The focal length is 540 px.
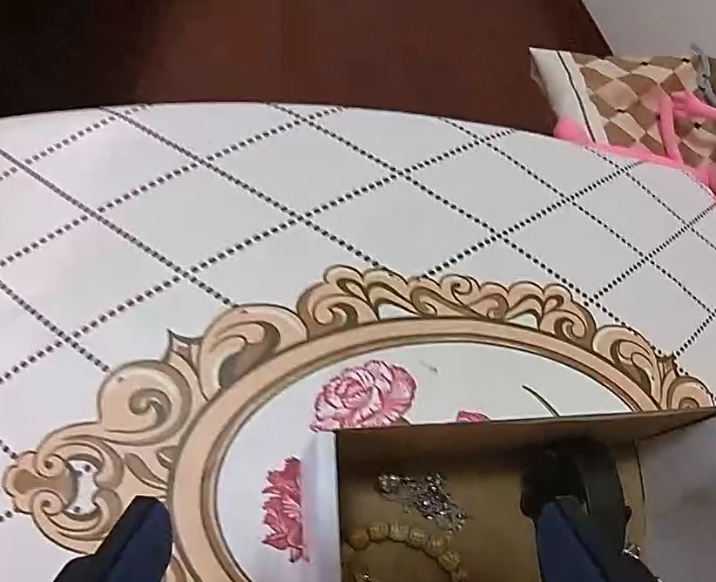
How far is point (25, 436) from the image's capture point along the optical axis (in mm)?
197

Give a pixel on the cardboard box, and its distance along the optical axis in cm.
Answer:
(691, 504), 20.1 cm

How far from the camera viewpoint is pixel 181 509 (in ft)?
0.65

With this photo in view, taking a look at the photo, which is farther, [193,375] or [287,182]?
[287,182]

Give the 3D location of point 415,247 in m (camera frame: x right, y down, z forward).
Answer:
(0.029, -0.023, 0.274)

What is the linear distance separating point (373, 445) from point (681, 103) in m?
0.80

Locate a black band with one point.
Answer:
(594, 480)

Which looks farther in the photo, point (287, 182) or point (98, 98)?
point (98, 98)

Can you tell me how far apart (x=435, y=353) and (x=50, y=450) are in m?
0.18

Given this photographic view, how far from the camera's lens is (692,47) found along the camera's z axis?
0.75m

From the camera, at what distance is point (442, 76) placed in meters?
1.03

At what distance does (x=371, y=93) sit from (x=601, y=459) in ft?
2.91

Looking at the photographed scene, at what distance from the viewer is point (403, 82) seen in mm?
993

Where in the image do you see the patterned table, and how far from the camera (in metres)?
(104, 249), 0.243 metres

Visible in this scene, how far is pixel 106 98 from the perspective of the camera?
2.787 ft

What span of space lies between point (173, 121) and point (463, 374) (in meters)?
0.21

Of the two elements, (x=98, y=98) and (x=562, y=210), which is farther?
(x=98, y=98)

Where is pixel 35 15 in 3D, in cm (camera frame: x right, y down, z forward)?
(-71.2, -64.6, 92.7)

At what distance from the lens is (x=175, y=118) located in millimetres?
285

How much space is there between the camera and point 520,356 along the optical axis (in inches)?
10.18
